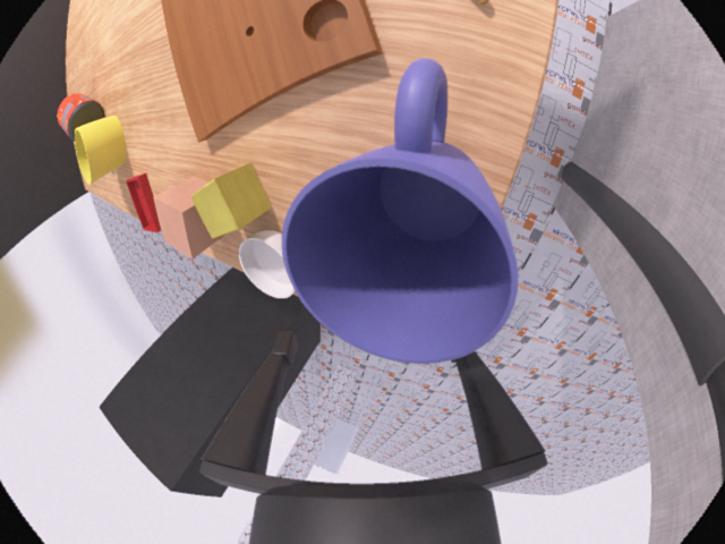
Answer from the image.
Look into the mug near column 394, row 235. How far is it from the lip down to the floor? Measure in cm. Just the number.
8
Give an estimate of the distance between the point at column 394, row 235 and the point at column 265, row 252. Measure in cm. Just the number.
12
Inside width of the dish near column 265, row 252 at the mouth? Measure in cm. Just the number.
5
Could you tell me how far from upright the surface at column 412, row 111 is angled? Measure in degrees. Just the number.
83
